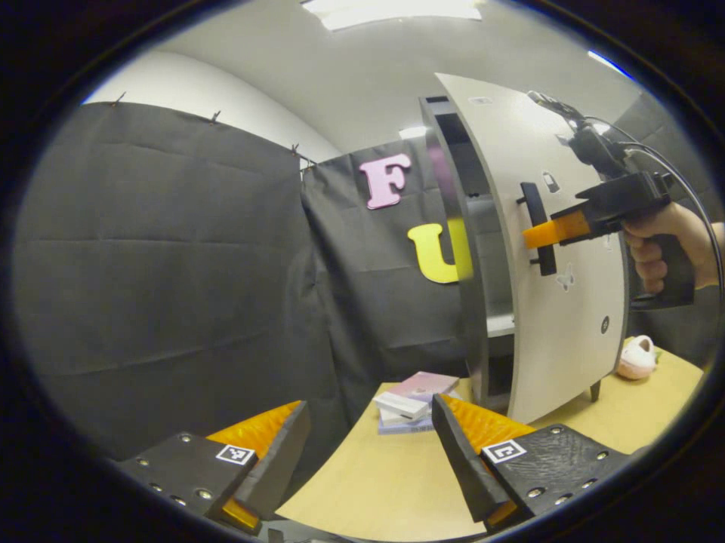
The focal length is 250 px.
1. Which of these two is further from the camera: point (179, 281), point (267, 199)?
point (267, 199)
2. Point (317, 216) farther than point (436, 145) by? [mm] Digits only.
794
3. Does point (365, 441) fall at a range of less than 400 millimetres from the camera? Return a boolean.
false
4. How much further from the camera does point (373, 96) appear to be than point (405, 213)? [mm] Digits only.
771
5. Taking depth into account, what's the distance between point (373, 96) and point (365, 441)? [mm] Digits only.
3044
